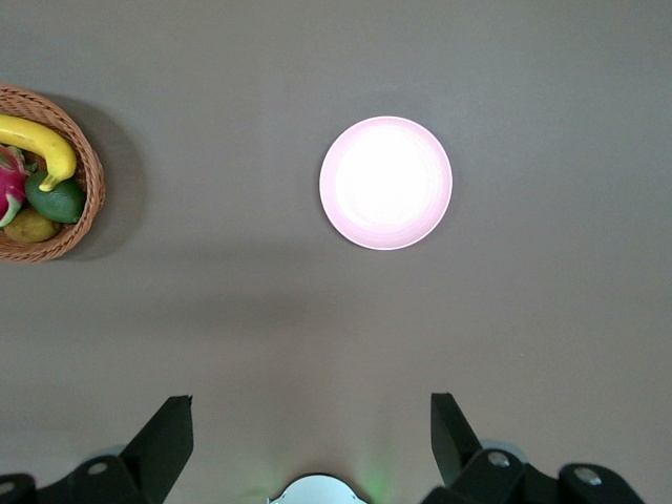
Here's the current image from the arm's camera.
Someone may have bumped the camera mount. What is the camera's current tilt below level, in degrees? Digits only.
80

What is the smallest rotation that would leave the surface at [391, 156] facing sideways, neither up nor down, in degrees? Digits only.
90

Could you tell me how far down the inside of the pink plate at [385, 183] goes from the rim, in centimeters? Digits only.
1.3

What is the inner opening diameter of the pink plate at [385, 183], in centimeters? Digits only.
18.2

